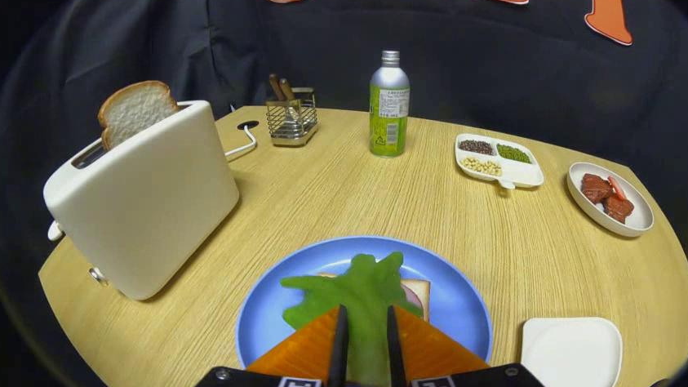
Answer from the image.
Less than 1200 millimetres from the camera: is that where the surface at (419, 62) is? Yep
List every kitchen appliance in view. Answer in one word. Toaster
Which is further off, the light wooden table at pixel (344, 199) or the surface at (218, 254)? The light wooden table at pixel (344, 199)
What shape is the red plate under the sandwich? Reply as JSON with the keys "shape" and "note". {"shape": "round", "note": "The plate is blue, not red."}
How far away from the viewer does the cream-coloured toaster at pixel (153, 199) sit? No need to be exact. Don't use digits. Two hundred seven millimetres
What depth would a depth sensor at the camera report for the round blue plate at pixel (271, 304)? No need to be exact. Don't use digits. Two hundred four millimetres
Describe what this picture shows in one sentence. A gripper with orange fingers holds a leafy green piece over an open sandwich on a wooden table, with a bottle and several dishes around it.
